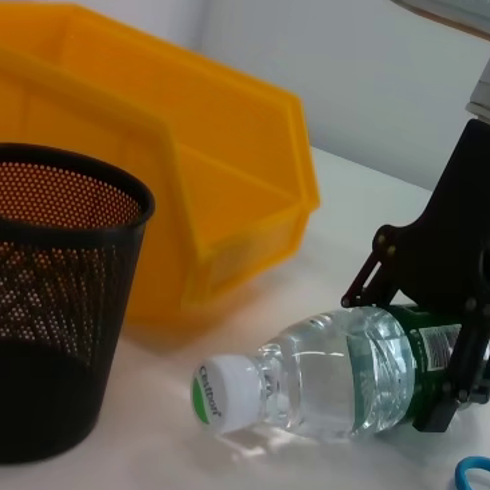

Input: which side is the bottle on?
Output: right
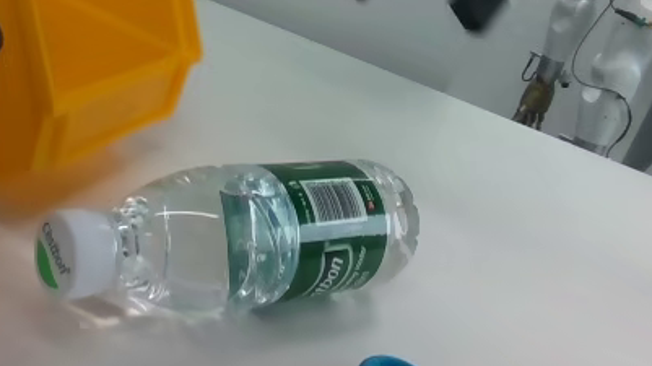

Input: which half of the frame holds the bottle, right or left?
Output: left
